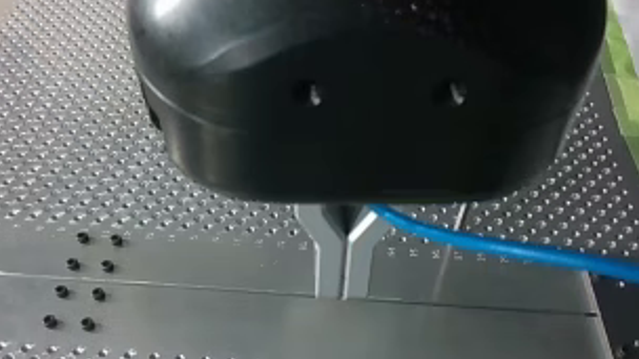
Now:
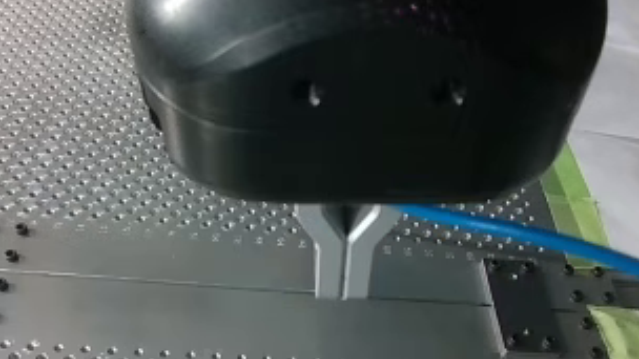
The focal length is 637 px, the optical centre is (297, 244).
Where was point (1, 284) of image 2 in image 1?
[98, 294]
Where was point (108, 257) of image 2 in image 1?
[198, 266]
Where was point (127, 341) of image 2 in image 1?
[219, 350]
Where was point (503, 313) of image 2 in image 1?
[610, 324]
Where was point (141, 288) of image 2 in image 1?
[232, 297]
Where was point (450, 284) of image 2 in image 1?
[551, 292]
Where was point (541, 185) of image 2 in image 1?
out of view
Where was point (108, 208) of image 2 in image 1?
[196, 218]
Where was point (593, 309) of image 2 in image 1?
out of view
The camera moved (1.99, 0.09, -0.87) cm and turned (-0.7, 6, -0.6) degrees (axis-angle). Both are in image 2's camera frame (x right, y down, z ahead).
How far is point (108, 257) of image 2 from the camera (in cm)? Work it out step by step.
Match in image 1: (198, 266)
Lens distortion: small
Corrected for the turn = (198, 266) rotated by (0.7, -6, 0.6) degrees = (128, 257)
Shift in x = 128 - 108 = 20 px
Pixels from centre = 128 - 297 = -169 px
Depth = (focal length * move right - pixels from centre * move ahead) / shift = (637 * 1.99 - (-169) * (-0.87)) / 20 = (1267.63 - 147.03) / 20 = 1120.6 / 20 = 56.0 cm
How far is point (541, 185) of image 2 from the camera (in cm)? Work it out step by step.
Match in image 1: out of view, so can't triangulate
Depth ≈ 68.0 cm
